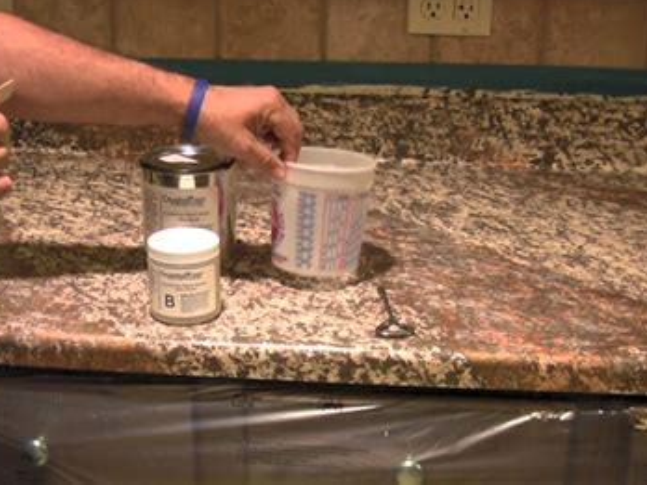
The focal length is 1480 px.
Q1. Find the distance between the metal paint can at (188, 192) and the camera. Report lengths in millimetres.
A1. 1701 millimetres.

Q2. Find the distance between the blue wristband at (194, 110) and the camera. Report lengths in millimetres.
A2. 1783 millimetres.

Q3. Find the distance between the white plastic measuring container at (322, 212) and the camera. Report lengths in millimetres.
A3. 1692 millimetres.

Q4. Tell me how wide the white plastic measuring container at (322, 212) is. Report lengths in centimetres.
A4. 10.4 centimetres.

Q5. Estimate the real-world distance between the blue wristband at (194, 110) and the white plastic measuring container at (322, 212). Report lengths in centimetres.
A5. 21.7 centimetres.

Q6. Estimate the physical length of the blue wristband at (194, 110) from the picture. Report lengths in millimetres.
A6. 77 millimetres.

